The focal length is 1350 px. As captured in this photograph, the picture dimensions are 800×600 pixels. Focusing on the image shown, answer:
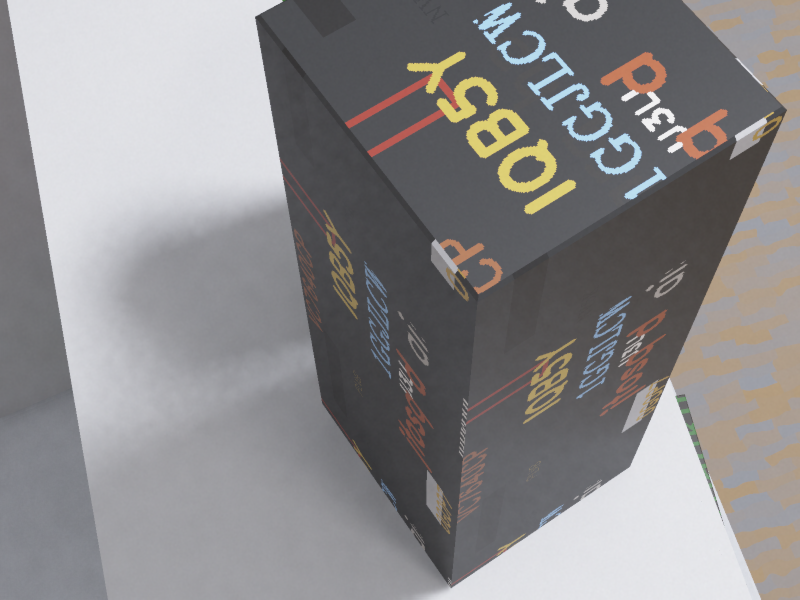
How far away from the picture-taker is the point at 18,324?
0.722 meters

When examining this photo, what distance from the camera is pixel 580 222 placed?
22.8 centimetres

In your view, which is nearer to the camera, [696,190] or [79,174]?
[696,190]

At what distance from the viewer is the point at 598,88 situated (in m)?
0.240

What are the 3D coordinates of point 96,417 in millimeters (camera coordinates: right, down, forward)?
(-96, 37, 425)

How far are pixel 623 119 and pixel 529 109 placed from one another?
17mm

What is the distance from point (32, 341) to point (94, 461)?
34.3cm

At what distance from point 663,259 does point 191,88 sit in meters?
0.257

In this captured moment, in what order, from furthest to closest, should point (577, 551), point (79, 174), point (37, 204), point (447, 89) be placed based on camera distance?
1. point (37, 204)
2. point (79, 174)
3. point (577, 551)
4. point (447, 89)

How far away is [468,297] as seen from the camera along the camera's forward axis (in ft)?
0.741

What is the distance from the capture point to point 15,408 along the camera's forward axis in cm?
80.1

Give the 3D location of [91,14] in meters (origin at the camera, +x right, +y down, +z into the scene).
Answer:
(-0.113, -0.105, 0.494)

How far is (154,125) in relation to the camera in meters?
0.473

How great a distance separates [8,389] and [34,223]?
0.534 feet

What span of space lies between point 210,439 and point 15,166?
9.47 inches

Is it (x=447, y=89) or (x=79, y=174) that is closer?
(x=447, y=89)

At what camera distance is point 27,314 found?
0.717 metres

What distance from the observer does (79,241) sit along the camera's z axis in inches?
17.83

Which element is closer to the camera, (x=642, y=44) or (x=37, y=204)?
(x=642, y=44)

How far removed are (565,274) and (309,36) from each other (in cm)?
6.4

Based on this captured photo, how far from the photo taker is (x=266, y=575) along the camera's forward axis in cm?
40.3

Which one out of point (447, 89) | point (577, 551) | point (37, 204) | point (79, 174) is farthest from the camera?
point (37, 204)

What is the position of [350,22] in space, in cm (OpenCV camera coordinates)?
(-0.9, -5.1, 24.7)
